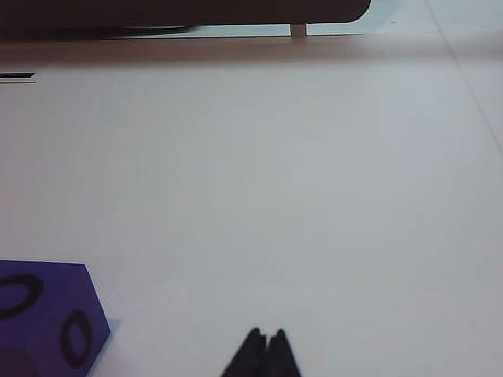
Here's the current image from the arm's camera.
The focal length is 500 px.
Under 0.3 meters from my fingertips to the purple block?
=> Yes.
